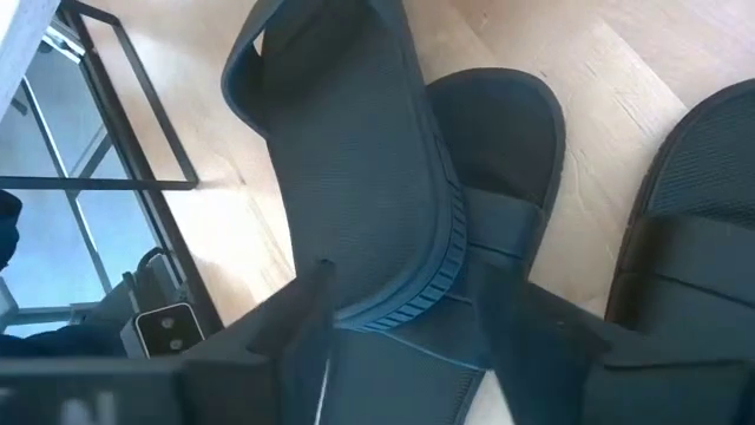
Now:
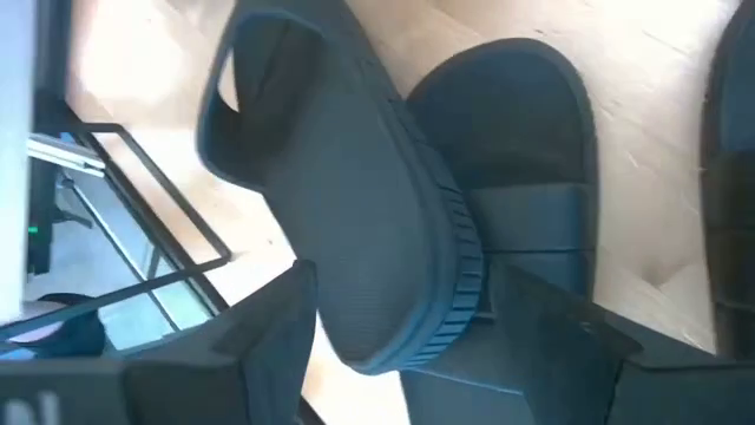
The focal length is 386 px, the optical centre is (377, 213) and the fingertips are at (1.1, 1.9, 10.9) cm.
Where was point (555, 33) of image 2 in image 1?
[555, 81]
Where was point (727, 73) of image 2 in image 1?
[667, 159]
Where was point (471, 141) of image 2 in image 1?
[461, 145]
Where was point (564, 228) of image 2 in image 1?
[514, 238]
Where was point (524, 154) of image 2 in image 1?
[501, 169]
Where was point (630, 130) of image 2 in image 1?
[587, 178]
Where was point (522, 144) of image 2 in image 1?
[501, 161]
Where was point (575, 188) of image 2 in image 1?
[534, 209]
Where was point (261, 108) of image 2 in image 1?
[285, 61]
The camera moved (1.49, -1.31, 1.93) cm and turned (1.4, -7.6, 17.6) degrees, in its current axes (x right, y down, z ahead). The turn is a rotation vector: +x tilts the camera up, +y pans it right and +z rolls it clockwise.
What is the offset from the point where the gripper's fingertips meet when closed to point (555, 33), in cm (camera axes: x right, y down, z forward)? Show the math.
In image 1: (555, 81)
Lens distortion: small
With the camera's turn undone = (555, 81) rotated by (-1.4, 7.6, -17.6) degrees = (567, 25)
Parallax in x = 567 - 555 = 12 px
Pixels from centre = 567 - 377 = 190 px
Depth = (focal length * move right - pixels from centre * move ahead) / parallax = (386 * 1.49 - 190 * 1.93) / 12 = (575.14 - 366.7) / 12 = 208.44 / 12 = 17.4 cm
Right of the camera: about 8.1 cm
Down from the camera: about -8.2 cm
Offset = (right, down, depth) - fingertips = (8.1, -8.2, 17.4) - (1.1, 1.9, 10.9) = (7.0, -10.1, 6.5) cm
Would the fingertips close on that exact spot? no
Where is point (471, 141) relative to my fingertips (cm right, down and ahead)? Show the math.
In image 1: (461, 145)
Lens distortion: small
With the camera's turn undone = (461, 145) rotated by (-1.4, 7.6, -17.6) degrees = (491, 122)
Parallax in x = 491 - 471 = 20 px
Pixels from centre = 491 - 377 = 114 px
Depth = (focal length * move right - pixels from centre * move ahead) / parallax = (386 * 1.49 - 114 * 1.93) / 20 = (575.14 - 220.02) / 20 = 355.12 / 20 = 17.8 cm
Right of the camera = (x - centre x) * depth / focal length = (471 - 377) * 17.8 / 386 = 4.3 cm
Down from the camera = (y - centre y) * depth / focal length = (141 - 213) * 17.8 / 386 = -3.3 cm
Offset = (right, down, depth) - fingertips = (4.3, -3.3, 17.8) - (1.1, 1.9, 10.9) = (3.2, -5.2, 6.9) cm
Would the fingertips close on that exact spot? no
